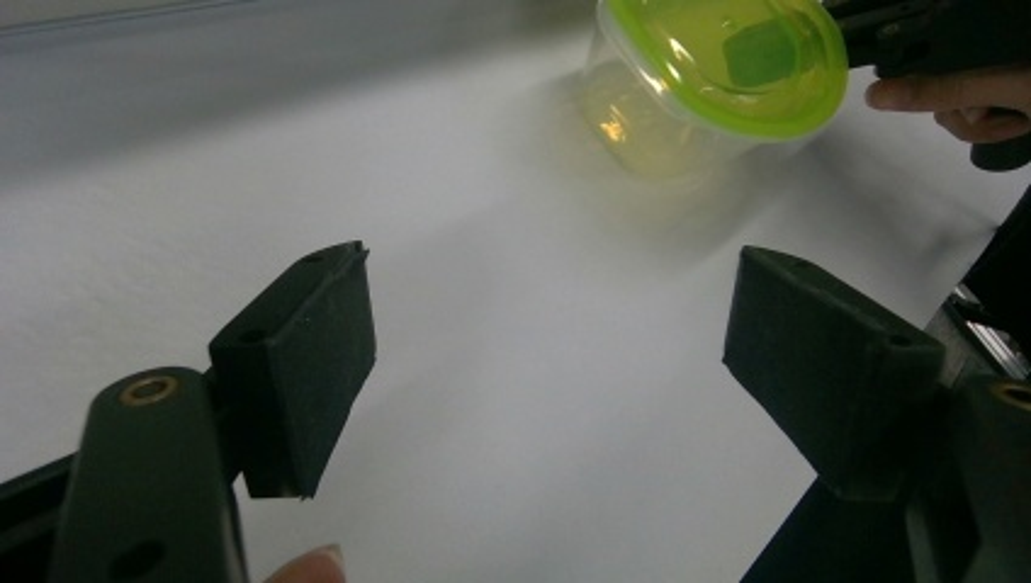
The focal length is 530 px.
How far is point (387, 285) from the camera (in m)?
0.17
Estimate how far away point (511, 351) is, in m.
0.18
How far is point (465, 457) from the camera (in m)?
0.16
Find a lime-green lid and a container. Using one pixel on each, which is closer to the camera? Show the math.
Lime-green lid: at (740, 61), depth ≈ 20.3 cm
Container: at (682, 105), depth ≈ 17.5 cm
Comparison: 17.5 < 20.3
Answer: container
